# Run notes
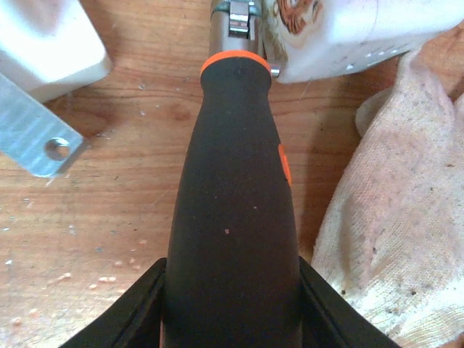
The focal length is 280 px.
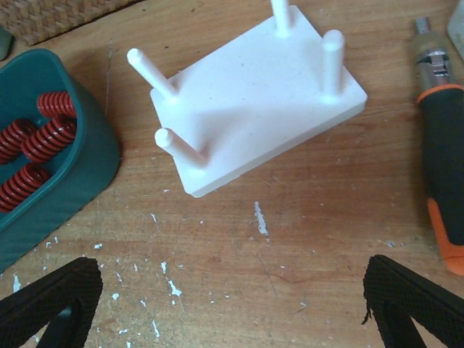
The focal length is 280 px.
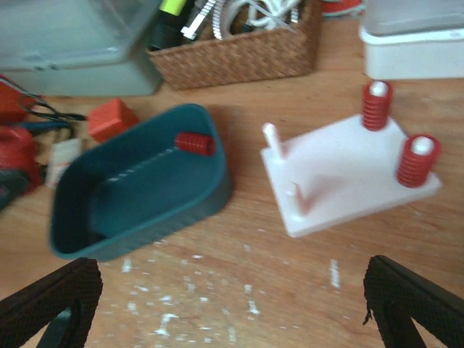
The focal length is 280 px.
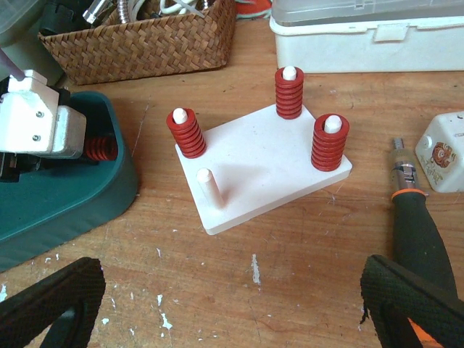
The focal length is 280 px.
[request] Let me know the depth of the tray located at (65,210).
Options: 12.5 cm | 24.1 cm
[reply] 24.1 cm
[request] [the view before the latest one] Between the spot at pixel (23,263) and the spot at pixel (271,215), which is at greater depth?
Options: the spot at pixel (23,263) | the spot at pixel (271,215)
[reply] the spot at pixel (23,263)
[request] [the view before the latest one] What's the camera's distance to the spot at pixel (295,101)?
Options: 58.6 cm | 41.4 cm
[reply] 41.4 cm
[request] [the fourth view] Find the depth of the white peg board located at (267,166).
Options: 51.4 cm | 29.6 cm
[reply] 29.6 cm
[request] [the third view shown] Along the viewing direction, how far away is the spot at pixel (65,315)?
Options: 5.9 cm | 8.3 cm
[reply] 8.3 cm
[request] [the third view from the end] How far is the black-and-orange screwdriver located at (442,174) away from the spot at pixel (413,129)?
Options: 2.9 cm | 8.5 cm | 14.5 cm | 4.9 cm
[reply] 4.9 cm
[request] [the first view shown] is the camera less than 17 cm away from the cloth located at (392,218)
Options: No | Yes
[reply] Yes
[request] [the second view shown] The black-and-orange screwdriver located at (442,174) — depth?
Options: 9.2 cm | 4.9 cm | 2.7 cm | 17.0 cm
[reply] 17.0 cm
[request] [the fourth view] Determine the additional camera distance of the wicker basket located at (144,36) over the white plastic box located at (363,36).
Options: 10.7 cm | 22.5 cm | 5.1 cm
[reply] 5.1 cm
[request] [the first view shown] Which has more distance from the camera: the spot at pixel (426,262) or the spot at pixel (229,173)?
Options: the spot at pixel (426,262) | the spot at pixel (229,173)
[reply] the spot at pixel (426,262)
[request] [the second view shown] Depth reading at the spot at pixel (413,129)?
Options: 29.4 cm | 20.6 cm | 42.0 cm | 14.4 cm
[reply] 20.6 cm
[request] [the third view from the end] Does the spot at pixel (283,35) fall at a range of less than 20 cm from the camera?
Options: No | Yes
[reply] No
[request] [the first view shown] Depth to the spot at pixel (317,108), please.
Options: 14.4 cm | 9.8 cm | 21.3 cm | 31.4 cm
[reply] 14.4 cm
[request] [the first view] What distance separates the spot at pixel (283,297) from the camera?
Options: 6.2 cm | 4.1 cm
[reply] 6.2 cm
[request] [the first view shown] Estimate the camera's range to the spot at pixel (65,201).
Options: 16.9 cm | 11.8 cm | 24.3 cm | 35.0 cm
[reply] 11.8 cm
